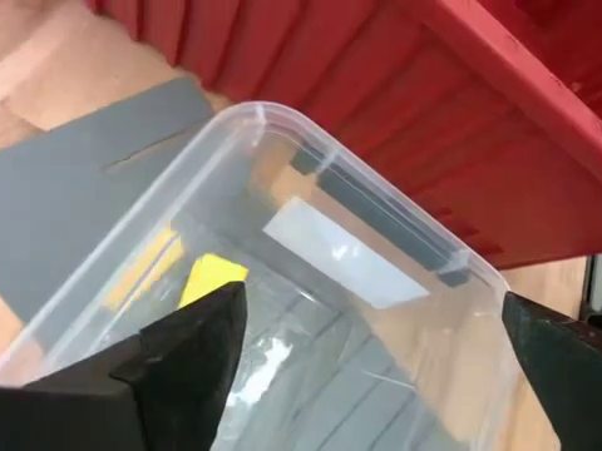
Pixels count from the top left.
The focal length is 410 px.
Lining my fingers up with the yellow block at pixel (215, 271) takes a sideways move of 93 millimetres to the left.
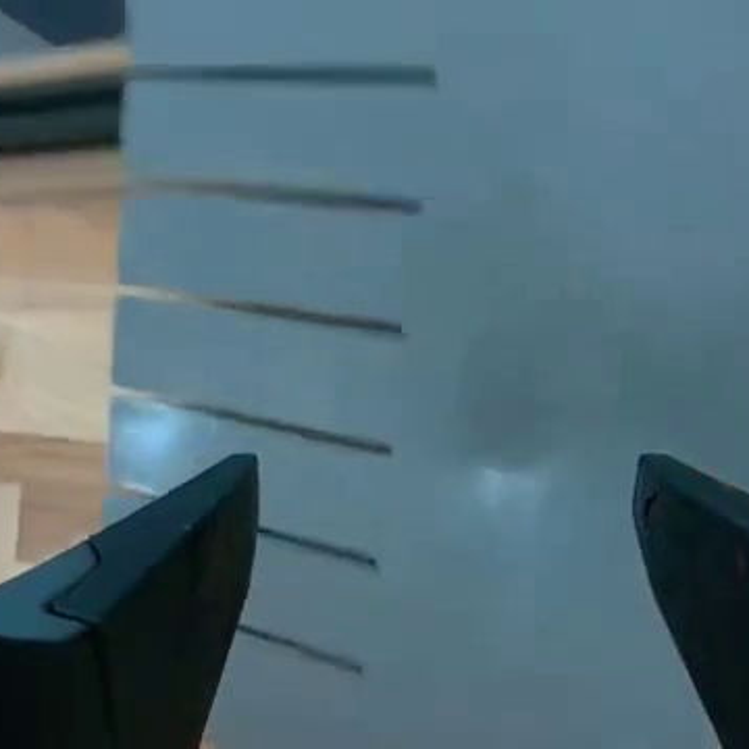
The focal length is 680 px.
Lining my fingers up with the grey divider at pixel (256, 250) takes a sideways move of 50 millimetres to the left.
